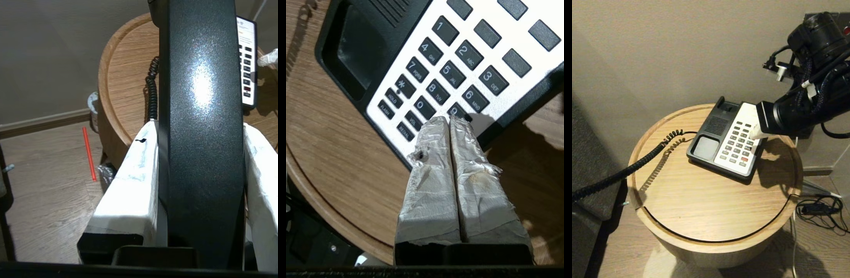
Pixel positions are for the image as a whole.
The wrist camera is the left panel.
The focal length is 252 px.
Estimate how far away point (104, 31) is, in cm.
66.3
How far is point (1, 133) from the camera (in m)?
0.935
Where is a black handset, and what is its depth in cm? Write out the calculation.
Pixel: (202, 115)
Edges: (159, 137), (242, 132)
Size in the image = sqrt((242 - 159)^2 + (137 - 132)^2) = 83 px
Real size: about 3.2 cm
Depth = focal length * real size / size in the image = 252 * 3.2 / 83 = 9.7 cm
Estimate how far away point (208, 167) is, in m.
0.092
